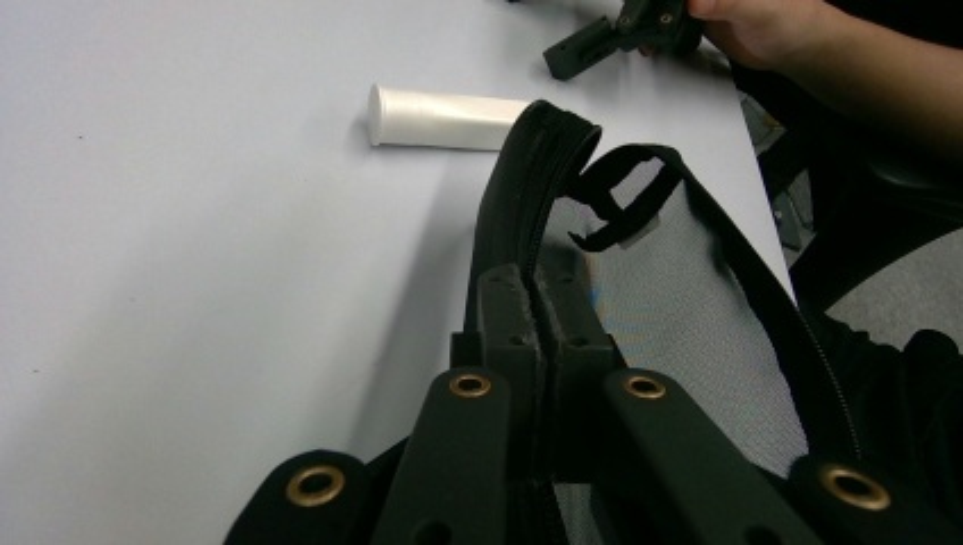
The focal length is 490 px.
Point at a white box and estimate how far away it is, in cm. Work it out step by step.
Pixel: (448, 116)
Endpoints: (444, 149), (450, 95)
Span in pixels = √((450 - 444)² + (149 - 95)²) = 54 px
Real span ≈ 2.5 cm
Distance from the camera = focal length × real span / span in pixels = 490 × 2.5 / 54 = 22.7 cm
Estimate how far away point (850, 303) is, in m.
1.29
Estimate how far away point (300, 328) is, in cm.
17.5
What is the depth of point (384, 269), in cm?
19.7
